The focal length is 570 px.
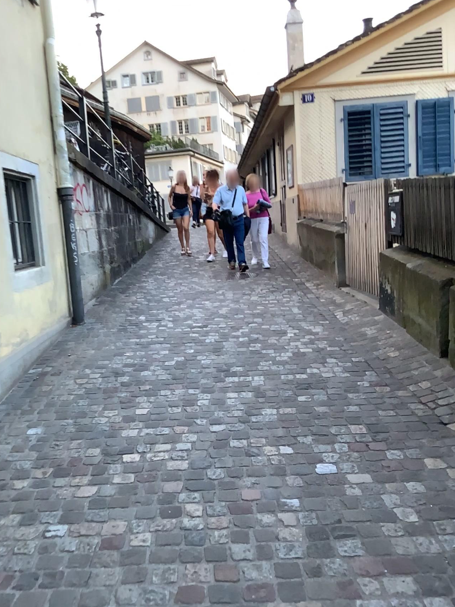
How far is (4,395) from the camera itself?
12.4ft

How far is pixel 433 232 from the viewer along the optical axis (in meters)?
4.31

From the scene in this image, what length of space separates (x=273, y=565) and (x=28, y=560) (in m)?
0.89

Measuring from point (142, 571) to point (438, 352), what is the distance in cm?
285

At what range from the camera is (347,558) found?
2052 millimetres

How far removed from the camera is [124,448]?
2.94 metres

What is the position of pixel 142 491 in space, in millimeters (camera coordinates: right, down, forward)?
(-378, 836, 2524)

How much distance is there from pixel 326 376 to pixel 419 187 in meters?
1.63

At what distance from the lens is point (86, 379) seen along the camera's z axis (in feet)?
13.2

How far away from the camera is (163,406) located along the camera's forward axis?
351 centimetres

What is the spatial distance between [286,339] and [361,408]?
1585 mm

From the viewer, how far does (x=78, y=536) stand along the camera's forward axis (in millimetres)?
2206

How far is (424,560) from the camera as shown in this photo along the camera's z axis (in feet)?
6.68

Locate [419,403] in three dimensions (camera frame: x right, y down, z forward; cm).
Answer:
(114, 59, 339)

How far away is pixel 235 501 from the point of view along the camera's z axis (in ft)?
7.93

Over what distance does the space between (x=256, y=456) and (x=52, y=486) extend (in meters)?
0.98

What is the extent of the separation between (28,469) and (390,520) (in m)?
1.69

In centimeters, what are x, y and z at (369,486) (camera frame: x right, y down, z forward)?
(62, 81, 252)
